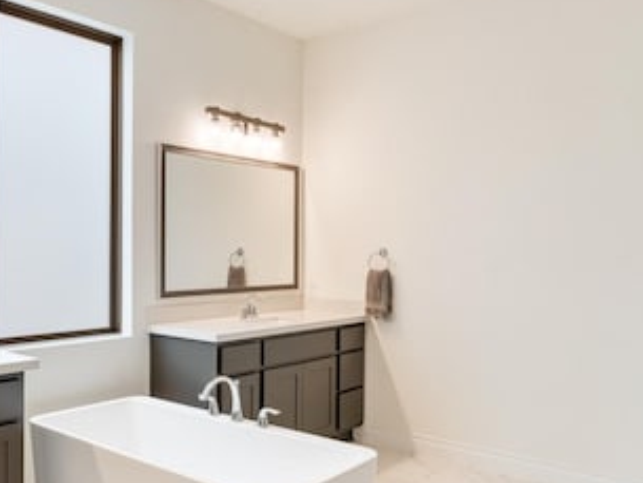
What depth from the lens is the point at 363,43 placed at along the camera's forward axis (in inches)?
187

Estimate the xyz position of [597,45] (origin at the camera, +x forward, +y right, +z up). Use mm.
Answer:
(3969, 1453, 1062)

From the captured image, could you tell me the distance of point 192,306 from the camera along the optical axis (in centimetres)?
402

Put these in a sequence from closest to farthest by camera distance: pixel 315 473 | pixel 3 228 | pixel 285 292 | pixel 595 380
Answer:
1. pixel 315 473
2. pixel 3 228
3. pixel 595 380
4. pixel 285 292

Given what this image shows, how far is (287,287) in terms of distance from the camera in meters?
4.83

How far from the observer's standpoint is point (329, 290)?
4.86 m

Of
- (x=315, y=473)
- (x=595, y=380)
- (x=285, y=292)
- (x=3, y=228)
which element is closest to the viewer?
(x=315, y=473)

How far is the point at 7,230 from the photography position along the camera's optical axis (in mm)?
3200

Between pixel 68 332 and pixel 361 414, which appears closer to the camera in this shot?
pixel 68 332

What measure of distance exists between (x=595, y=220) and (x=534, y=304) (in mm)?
575

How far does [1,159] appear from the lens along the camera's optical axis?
3.15 meters

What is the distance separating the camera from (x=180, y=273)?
394cm

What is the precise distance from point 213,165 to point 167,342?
1.20 metres

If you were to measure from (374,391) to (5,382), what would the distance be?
9.21 feet

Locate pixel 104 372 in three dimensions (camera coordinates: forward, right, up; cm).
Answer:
(342, -117, -71)

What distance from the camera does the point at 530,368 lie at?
13.7ft

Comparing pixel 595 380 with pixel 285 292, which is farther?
pixel 285 292

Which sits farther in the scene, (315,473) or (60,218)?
(60,218)

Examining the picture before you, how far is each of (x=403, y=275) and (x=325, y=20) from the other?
5.91 ft

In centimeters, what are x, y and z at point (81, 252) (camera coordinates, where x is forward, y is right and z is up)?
(355, -135, -6)

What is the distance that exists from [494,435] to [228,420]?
6.59 ft

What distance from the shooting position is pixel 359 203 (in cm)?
476

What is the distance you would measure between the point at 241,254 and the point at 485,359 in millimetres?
1645
